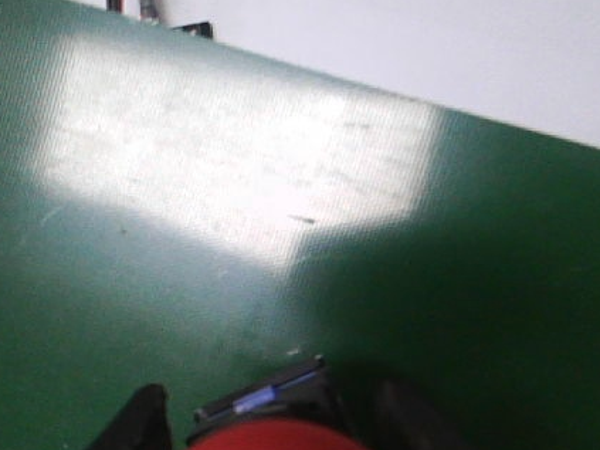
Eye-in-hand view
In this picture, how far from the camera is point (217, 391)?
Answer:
roughly 6.8in
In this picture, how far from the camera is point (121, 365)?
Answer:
roughly 6.9in
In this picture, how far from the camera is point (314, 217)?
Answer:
roughly 6.8in
